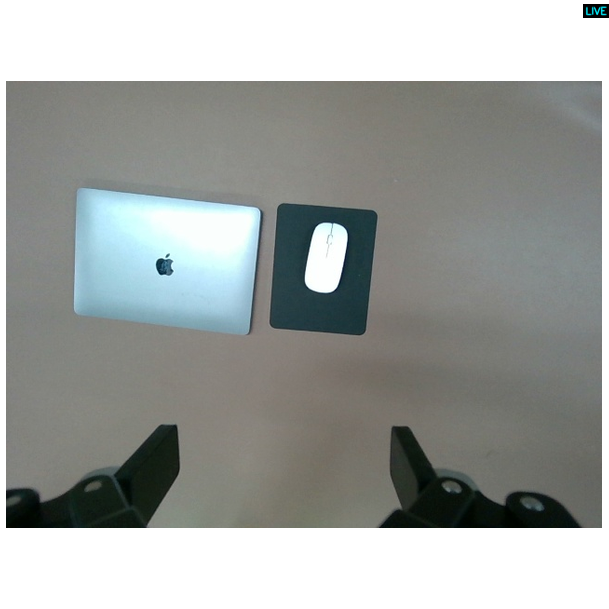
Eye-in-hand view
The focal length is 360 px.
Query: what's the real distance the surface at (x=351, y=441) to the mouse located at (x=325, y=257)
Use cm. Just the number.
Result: 33.1
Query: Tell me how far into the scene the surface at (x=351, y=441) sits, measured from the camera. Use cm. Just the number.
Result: 64.6
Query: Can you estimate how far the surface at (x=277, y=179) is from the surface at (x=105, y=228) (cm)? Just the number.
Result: 29.8
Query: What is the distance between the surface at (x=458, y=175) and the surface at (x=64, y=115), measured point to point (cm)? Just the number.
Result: 64.0
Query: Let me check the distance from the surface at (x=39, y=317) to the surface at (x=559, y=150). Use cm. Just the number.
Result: 91.0
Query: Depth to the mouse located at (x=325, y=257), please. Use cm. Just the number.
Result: 57.8
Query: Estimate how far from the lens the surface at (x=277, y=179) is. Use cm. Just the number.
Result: 58.3
